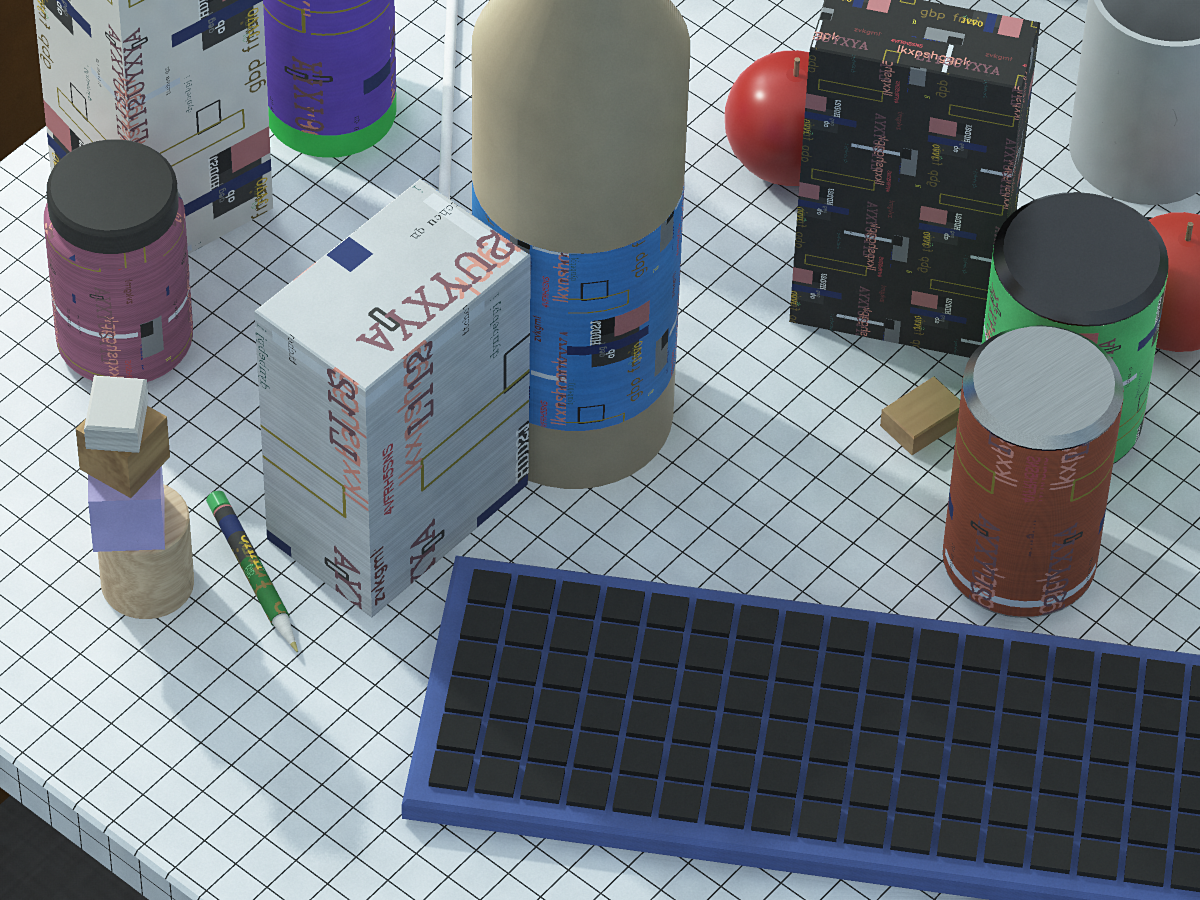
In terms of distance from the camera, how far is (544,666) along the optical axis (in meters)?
2.075

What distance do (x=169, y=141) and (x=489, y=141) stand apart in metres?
0.215

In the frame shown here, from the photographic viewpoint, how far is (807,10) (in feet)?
7.651

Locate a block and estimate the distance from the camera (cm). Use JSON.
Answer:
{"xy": [921, 415], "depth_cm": 216.4}

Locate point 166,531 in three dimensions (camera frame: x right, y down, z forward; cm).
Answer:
(-18.1, 3.4, 207.5)

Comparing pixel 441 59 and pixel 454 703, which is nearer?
pixel 454 703

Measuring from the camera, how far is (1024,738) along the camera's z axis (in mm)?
2052

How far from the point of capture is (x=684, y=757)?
2043mm

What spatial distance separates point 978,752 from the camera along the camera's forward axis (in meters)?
2.048

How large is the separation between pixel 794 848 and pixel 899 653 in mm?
107

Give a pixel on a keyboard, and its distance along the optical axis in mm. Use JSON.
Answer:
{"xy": [809, 738], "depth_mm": 2054}

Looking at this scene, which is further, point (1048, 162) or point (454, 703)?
point (1048, 162)

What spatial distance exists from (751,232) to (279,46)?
0.228 metres

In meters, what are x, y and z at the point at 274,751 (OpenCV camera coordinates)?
(-0.135, 0.125, 2.062)

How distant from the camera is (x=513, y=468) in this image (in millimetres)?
2132

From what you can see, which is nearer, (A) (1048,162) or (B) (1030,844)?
(B) (1030,844)

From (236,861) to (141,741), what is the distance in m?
0.073

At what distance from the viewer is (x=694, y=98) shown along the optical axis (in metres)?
2.296

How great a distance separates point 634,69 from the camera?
196.7 centimetres
